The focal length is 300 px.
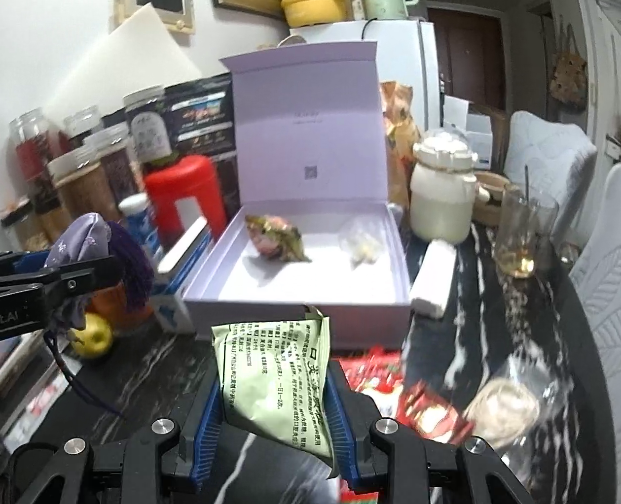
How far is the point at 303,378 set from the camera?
0.350ft

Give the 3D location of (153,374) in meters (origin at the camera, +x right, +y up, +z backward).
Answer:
(-0.162, -0.126, -0.267)

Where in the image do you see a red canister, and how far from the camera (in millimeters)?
[183,193], 354 millimeters

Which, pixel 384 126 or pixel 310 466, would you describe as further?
pixel 384 126

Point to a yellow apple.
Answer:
(94, 338)

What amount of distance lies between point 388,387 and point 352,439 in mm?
163

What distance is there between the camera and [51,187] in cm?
31.0

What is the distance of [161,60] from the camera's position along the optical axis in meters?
0.486

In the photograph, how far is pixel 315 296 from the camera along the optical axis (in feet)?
1.152

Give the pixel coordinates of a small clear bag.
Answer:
(360, 247)

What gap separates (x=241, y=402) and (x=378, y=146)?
0.401 meters

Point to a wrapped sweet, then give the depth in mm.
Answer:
(276, 240), 389 mm

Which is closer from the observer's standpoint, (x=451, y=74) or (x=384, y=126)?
(x=384, y=126)

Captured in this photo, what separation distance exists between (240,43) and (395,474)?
103.6 centimetres

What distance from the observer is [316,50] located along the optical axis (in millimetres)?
366

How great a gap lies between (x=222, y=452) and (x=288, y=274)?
0.782ft

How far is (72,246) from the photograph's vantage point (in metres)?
0.132

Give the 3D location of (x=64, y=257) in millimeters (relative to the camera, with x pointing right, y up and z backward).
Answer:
(-134, 1, -127)

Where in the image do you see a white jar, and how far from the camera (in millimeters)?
(442, 198), 377 millimeters

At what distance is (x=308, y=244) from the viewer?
449mm

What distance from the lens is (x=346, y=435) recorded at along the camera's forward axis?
0.232ft

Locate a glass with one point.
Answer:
(521, 237)

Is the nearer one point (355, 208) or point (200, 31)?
point (355, 208)
